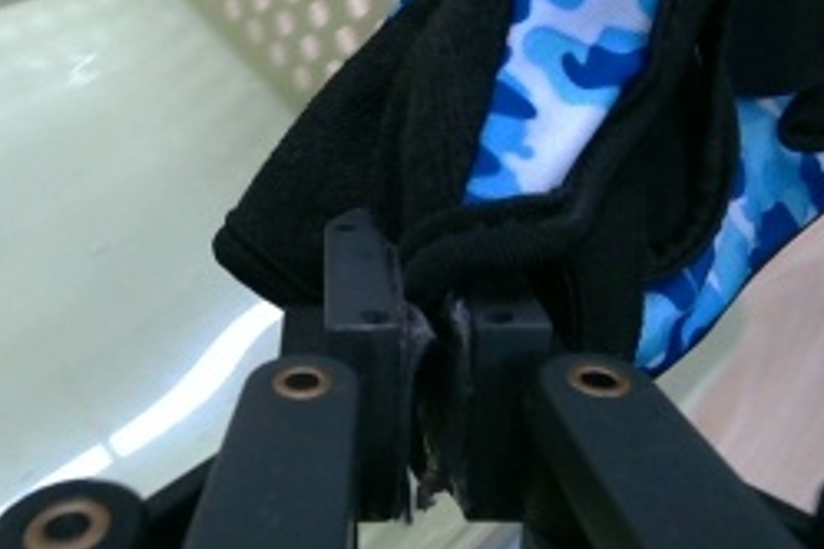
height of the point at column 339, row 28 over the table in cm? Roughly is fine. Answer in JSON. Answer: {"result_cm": 5}
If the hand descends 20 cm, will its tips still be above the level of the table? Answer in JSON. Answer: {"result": false}
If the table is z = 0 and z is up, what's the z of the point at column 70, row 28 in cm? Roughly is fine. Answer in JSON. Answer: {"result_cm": 0}
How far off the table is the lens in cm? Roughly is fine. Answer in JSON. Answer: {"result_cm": 22}
